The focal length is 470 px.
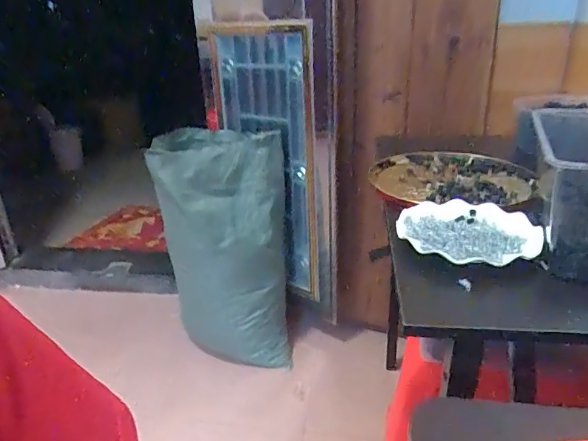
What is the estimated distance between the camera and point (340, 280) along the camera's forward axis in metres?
1.702

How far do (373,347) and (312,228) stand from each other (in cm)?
46.2

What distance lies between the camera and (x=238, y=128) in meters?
1.531

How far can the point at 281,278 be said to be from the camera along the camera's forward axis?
1492 mm

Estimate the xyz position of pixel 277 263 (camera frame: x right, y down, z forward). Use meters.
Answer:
(-0.053, 0.133, 1.460)

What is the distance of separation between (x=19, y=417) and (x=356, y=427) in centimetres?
125.1

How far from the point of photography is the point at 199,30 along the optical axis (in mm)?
1445

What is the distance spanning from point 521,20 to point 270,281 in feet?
3.739

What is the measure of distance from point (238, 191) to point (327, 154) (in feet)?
0.940

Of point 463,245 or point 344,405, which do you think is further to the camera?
point 344,405

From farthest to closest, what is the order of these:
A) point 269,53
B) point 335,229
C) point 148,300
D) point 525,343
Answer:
1. point 148,300
2. point 335,229
3. point 269,53
4. point 525,343

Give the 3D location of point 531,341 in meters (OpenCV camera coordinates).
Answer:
(0.279, 0.143, 0.550)

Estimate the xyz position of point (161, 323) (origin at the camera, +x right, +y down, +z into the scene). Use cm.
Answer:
(-51.1, 39.5, 180.3)

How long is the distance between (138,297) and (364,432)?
1.050m

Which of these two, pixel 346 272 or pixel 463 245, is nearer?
pixel 463 245

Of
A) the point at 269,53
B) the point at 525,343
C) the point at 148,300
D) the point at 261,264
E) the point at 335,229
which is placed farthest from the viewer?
the point at 148,300

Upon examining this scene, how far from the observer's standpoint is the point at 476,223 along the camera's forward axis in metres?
0.667

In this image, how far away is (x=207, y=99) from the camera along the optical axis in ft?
5.042

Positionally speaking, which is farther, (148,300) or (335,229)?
(148,300)

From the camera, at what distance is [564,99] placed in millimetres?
1086

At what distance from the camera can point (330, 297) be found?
1639 millimetres

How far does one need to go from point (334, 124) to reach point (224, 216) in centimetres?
41.2

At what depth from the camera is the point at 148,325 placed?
5.883 feet
